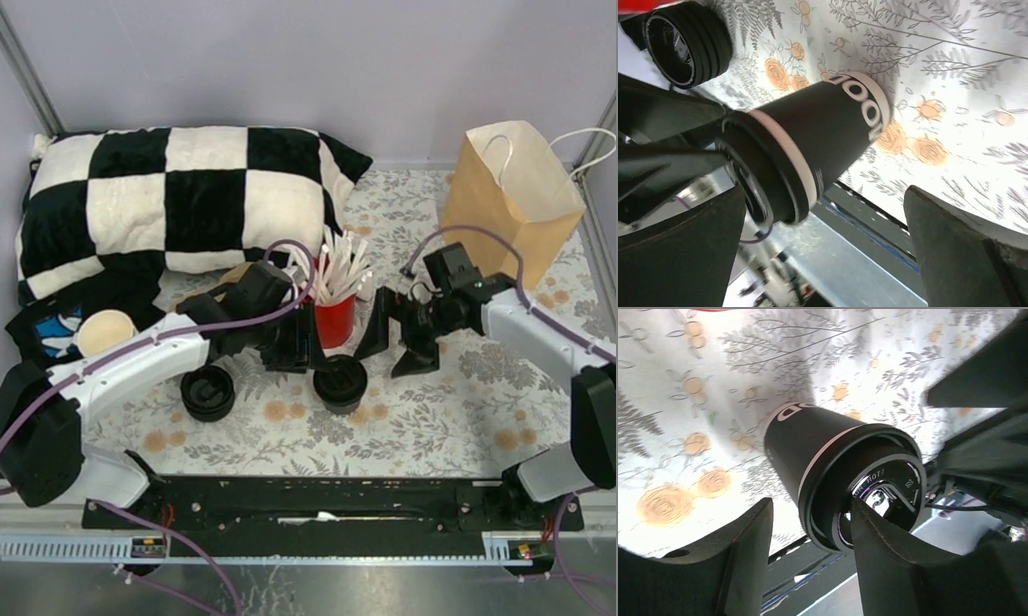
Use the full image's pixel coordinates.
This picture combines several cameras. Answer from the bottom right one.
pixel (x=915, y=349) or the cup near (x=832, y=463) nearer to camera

the cup near (x=832, y=463)

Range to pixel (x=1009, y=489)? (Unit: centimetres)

38.0 cm

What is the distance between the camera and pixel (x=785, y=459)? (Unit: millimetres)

181 mm

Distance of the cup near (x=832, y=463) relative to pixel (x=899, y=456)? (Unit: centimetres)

3.7 cm

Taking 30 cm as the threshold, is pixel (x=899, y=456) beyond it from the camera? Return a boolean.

false

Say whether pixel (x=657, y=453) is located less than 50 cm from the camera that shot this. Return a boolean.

true

